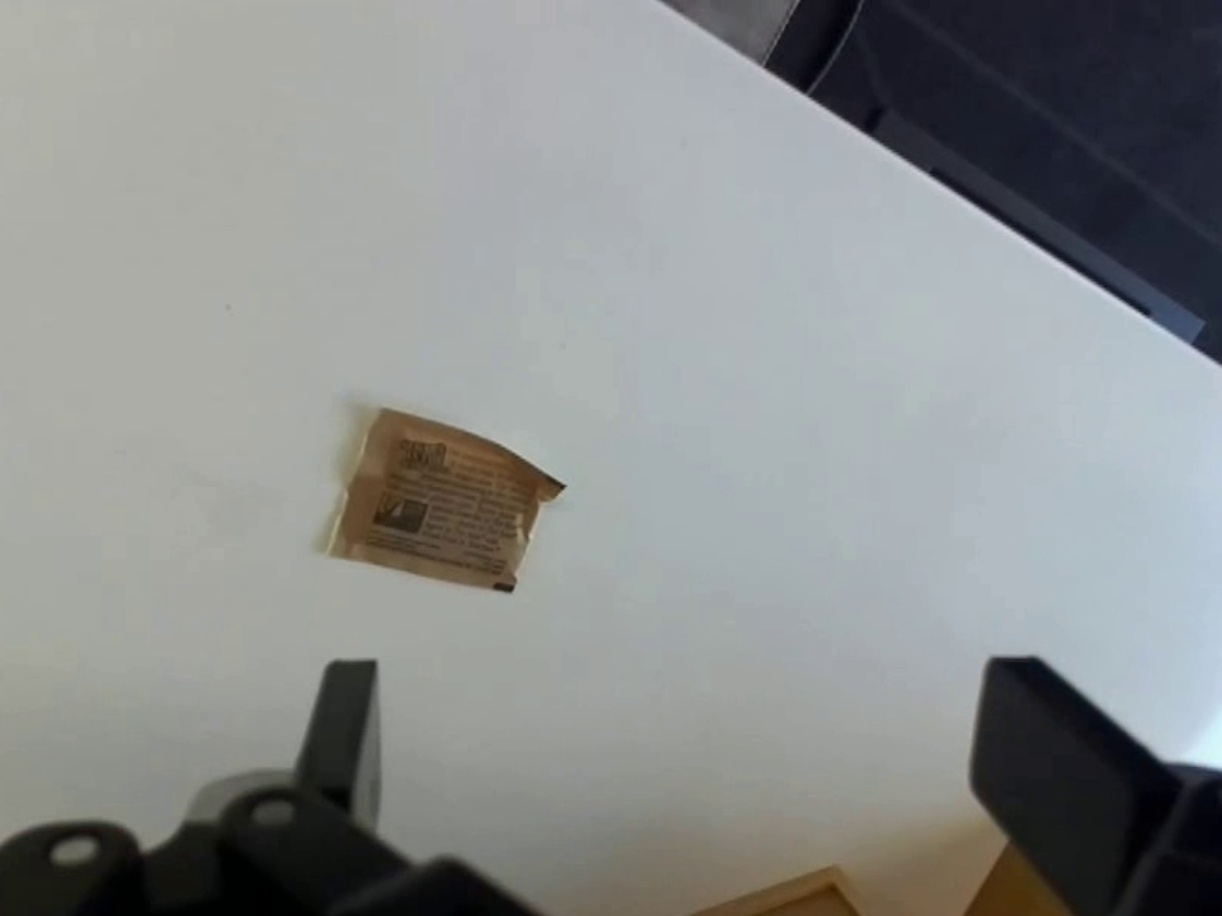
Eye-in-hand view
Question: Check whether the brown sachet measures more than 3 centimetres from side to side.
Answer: yes

